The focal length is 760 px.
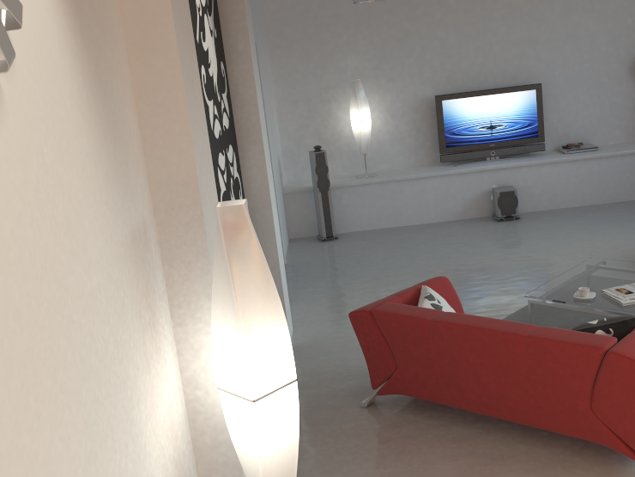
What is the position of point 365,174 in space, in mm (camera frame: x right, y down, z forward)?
(625, -834, 9954)

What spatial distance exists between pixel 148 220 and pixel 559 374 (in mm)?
2250

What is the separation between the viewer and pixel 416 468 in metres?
4.23

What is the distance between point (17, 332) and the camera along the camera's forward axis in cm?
175

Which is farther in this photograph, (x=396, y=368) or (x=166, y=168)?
(x=396, y=368)

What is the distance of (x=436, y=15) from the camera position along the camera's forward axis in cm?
968

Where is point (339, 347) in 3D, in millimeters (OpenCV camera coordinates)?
(173, 861, 6050)

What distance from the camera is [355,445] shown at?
4548 mm

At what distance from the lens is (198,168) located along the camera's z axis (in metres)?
3.09

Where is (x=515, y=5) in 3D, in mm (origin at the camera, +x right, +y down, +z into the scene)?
(2531, -2975, 9636)

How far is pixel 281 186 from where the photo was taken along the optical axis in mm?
9523

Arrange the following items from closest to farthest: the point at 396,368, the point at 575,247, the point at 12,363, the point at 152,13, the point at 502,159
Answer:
the point at 12,363, the point at 152,13, the point at 396,368, the point at 575,247, the point at 502,159

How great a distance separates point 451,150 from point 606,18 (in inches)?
102

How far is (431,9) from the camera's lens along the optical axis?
9.66 metres

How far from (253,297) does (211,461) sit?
938 millimetres

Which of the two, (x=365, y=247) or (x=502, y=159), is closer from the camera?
(x=365, y=247)

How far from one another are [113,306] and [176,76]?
0.99 m

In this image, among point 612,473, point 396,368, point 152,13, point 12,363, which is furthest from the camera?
point 396,368

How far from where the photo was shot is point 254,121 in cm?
577

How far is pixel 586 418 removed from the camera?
3930mm

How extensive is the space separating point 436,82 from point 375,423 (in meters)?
6.13

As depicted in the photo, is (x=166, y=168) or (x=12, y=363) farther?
(x=166, y=168)

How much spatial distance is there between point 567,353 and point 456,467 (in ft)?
2.99
